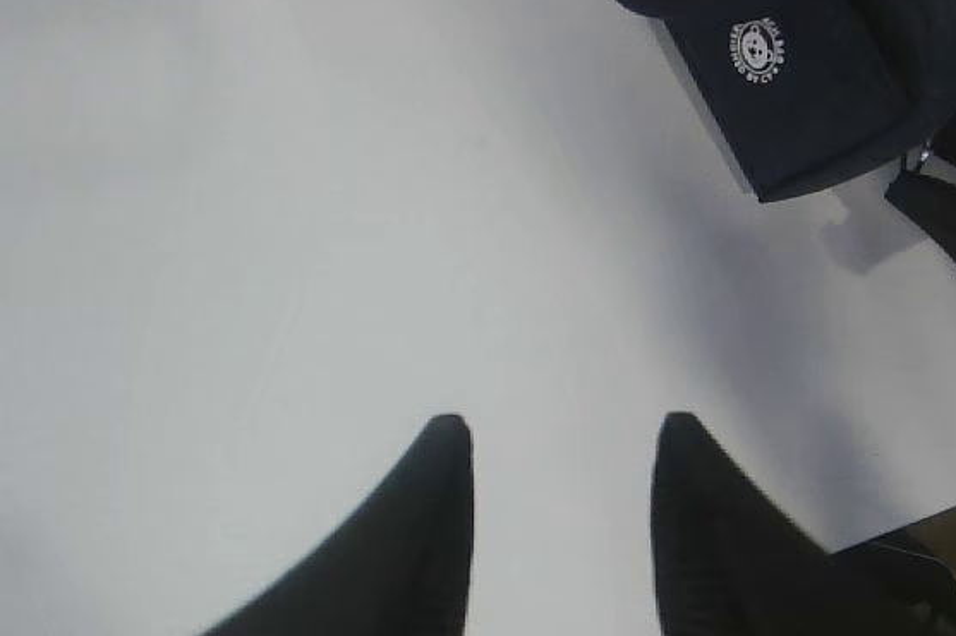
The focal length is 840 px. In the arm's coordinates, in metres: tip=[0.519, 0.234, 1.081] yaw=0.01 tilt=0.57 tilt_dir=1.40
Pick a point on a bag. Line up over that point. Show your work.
Bag: at (824, 24)
Where the gripper would land: (483, 434)
Offset right in the picture: about 0.140 m
Offset up in the picture: about 0.180 m
Picture right, in the arm's axes = (cos(yaw), sin(yaw)) = (cos(0.01), sin(0.01)) = (1.000, 0.010)
Picture up, in the arm's axes = (-sin(yaw), cos(yaw)) = (-0.010, 1.000)
Move = offset right * picture right + offset up * picture up = 0.140 * (1.000, 0.010) + 0.180 * (-0.010, 1.000) = (0.138, 0.181) m
Target = tip + move = (0.519, 0.234) + (0.138, 0.181) = (0.657, 0.415) m
Length of the move = sqrt(0.138^2 + 0.181^2) = 0.228 m
Already lined up (within 0.02 m)? 0.228 >= 0.02, so no
